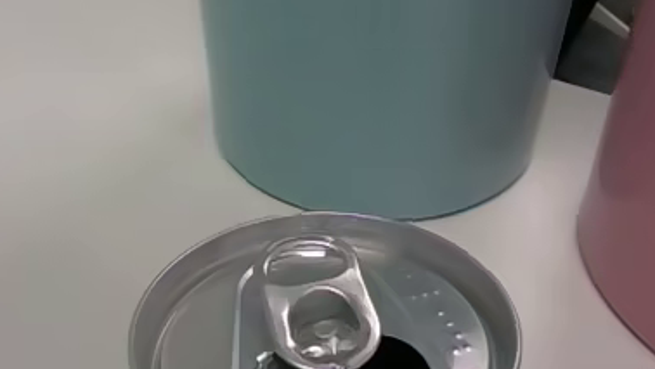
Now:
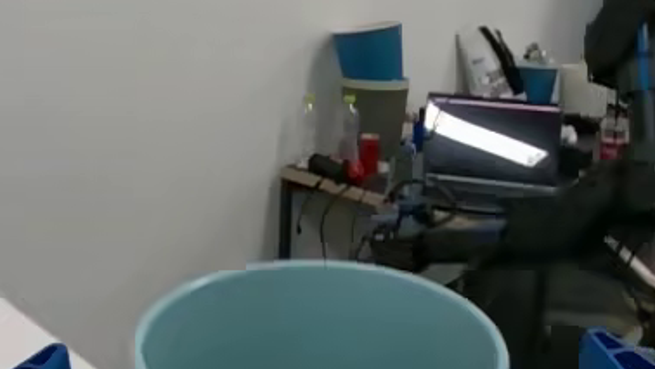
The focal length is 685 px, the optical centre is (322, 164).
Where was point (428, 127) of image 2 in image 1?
out of view
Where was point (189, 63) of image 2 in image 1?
out of view
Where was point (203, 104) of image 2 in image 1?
out of view
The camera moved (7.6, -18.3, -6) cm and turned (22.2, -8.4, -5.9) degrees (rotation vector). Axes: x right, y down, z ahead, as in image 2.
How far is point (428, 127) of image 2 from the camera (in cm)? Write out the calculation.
Same point in image 1: out of view, so can't triangulate
Estimated depth ~ 185.7 cm
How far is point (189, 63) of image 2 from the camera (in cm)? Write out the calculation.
Same point in image 1: out of view, so can't triangulate
Estimated depth ~ 160.2 cm
